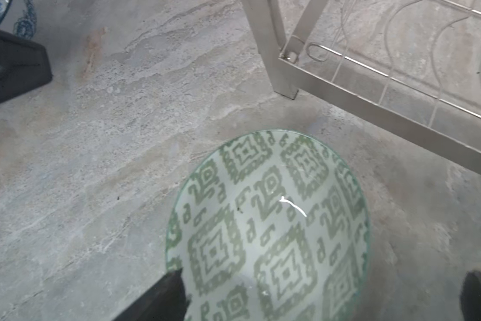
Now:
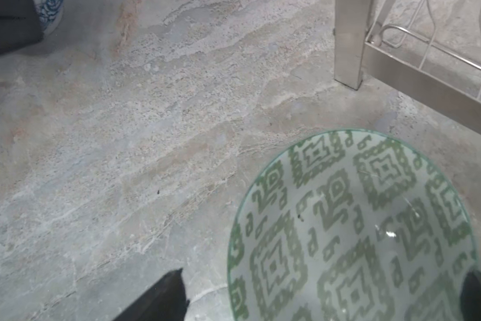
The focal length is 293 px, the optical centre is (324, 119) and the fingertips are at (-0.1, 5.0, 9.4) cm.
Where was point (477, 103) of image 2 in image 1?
[372, 105]
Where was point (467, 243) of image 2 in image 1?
[362, 215]
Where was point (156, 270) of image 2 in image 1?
[116, 266]
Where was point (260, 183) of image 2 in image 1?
[196, 178]
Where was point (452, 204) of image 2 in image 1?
[352, 185]
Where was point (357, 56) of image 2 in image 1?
[279, 71]
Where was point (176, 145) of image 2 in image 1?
[135, 156]
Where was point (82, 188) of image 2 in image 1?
[50, 199]
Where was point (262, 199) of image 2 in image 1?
[199, 192]
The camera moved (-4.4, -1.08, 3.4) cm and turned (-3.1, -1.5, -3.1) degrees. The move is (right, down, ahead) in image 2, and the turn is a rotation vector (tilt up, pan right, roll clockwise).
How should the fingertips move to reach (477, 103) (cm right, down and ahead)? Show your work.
In image 1: (372, 105)
Lens distortion: small
With the camera's turn undone = (372, 105) rotated by (3.1, 1.5, 3.1) degrees = (381, 92)
Shift in x = 381 - 477 = -96 px
Pixels from centre = 381 - 324 = 57 px
Depth = (focal length × move right - pixels from centre × move ahead) / shift = (293 × (-4.4) - 57 × 3.4) / (-96) = (-1289.2 - 193.8) / (-96) = -1483 / (-96) = 15.4 cm
Right of the camera = (x - centre x) × depth / focal length = (477 - 324) × 15.4 / 293 = 8.0 cm
Down from the camera = (y - centre y) × depth / focal length = (103 - 119) × 15.4 / 293 = -0.8 cm
Offset = (right, down, depth) - fingertips = (8.0, -0.8, 15.4) - (-0.1, 5.0, 9.4) = (8.1, -5.8, 6.0) cm
Between the fingers? no
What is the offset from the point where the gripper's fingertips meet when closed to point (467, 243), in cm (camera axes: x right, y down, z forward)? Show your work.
In image 1: (362, 215)
Lens distortion: small
With the camera's turn undone = (362, 215) rotated by (3.1, 1.5, 3.1) degrees = (364, 200)
Shift in x = 364 - 467 = -103 px
Pixels from centre = 364 - 324 = 40 px
Depth = (focal length × move right - pixels from centre × move ahead) / shift = (293 × (-4.4) - 40 × 3.4) / (-103) = (-1289.2 - 136) / (-103) = -1425.2 / (-103) = 13.8 cm
Right of the camera ≈ 6.8 cm
Down from the camera ≈ 5.5 cm
Offset = (right, down, depth) - fingertips = (6.8, 5.5, 13.8) - (-0.1, 5.0, 9.4) = (6.9, 0.5, 4.4) cm
Between the fingers? no
